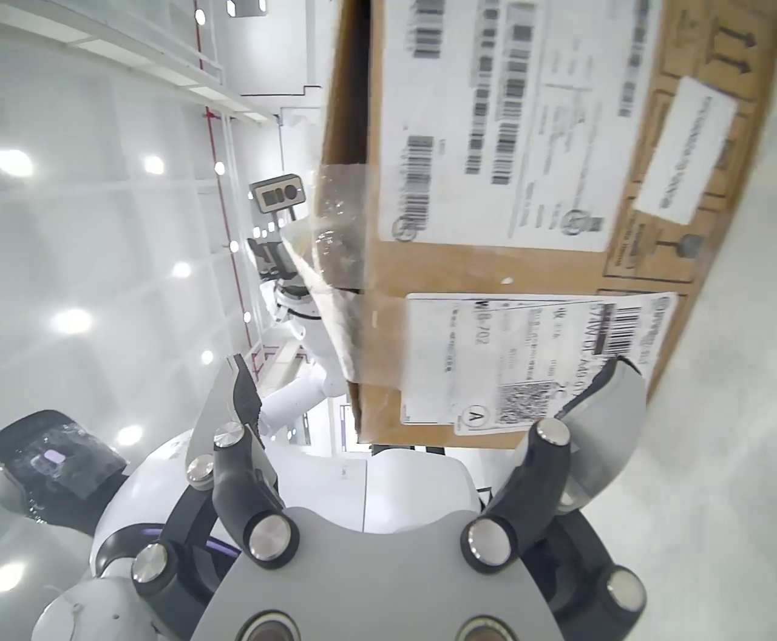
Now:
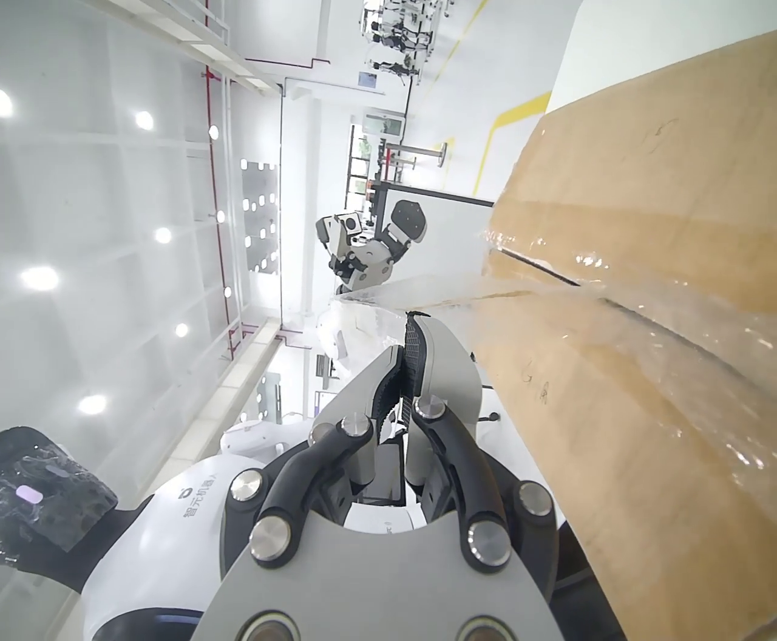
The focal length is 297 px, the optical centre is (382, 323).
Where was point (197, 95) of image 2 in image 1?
[201, 135]
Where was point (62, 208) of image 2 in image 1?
[87, 252]
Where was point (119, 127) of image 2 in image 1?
[131, 173]
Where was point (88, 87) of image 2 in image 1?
[100, 140]
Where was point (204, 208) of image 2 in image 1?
[218, 240]
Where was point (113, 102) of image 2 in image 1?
[125, 152]
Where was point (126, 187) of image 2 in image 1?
[144, 227]
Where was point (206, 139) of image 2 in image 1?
[213, 176]
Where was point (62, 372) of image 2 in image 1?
[99, 402]
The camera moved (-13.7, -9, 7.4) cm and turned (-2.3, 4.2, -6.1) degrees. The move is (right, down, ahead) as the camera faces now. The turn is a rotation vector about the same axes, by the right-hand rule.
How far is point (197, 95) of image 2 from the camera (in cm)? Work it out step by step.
Match in image 1: (201, 135)
Lens distortion: too large to triangulate
Depth ≈ 381.3 cm
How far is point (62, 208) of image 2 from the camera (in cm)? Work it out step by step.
Match in image 1: (87, 252)
Lens distortion: too large to triangulate
Depth ≈ 256.8 cm
